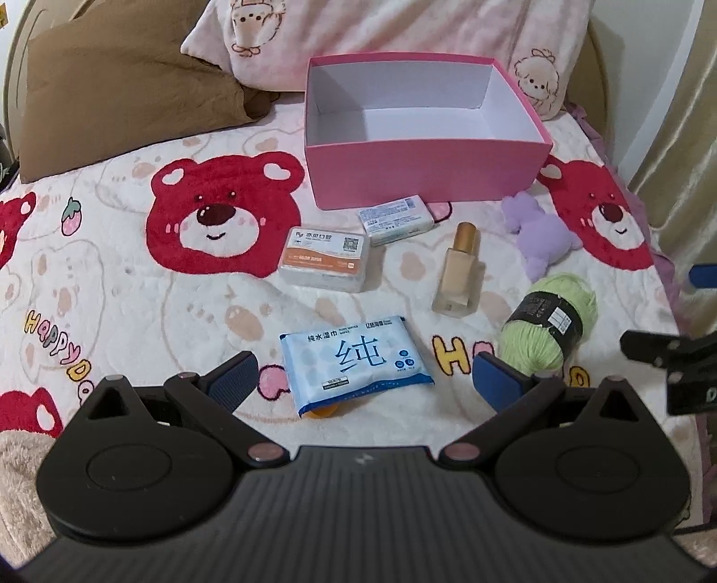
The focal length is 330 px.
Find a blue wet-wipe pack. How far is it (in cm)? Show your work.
Position in the image: (356, 358)
Opposite edges: (287, 376), (415, 345)
Apparent span = sqrt((415 - 287)^2 + (376 - 345)^2) = 132 px
Real span ≈ 11.3 cm
Depth = focal length * real span / apparent span = 330 * 11.3 / 132 = 28.3 cm
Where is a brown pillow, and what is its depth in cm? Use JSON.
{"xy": [125, 98], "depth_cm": 39.0}
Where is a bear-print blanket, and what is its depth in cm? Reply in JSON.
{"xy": [134, 278], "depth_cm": 32.0}
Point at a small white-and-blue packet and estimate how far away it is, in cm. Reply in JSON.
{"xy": [397, 220], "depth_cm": 35.4}
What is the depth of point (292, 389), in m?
0.260
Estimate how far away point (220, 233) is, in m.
0.355
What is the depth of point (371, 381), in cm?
25.9
